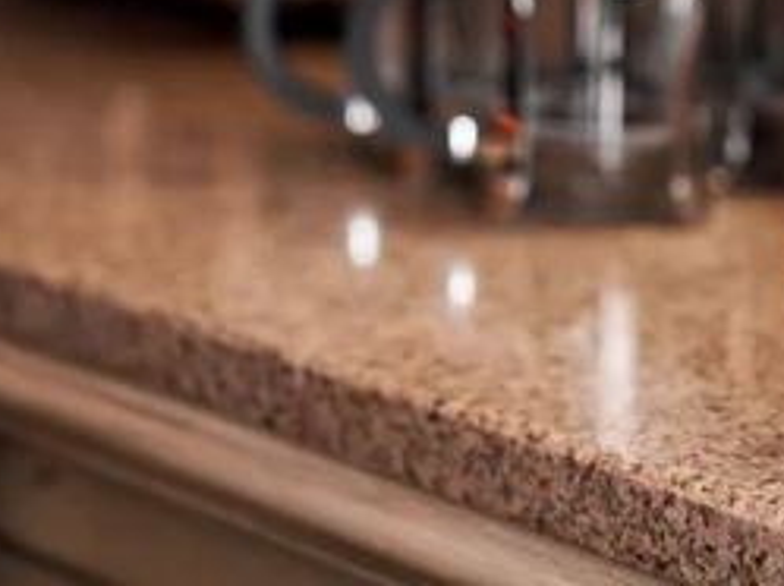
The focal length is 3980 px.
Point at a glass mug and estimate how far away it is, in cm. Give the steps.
Position in the image: (552, 77)
Endpoints: (351, 14), (710, 127)
Span in the image = √((710 − 351)² + (127 − 14)²) = 376 px
Physical span ≈ 14.2 cm
Distance = focal length × physical span / span in the image = 3980 × 14.2 / 376 = 150.3 cm
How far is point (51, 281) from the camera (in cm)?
142.2
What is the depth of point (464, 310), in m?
1.38
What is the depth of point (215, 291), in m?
1.40
